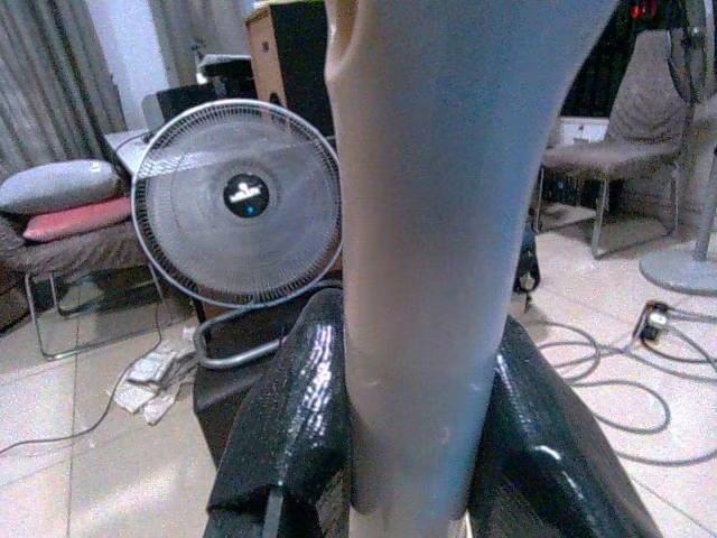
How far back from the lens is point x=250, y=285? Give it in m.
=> The z-distance from the camera to point x=250, y=285 is 0.903 meters.
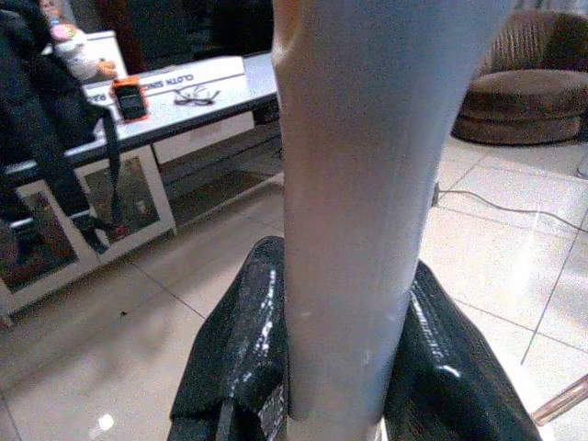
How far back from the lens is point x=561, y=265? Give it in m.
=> The z-distance from the camera to point x=561, y=265 is 1.129 meters.
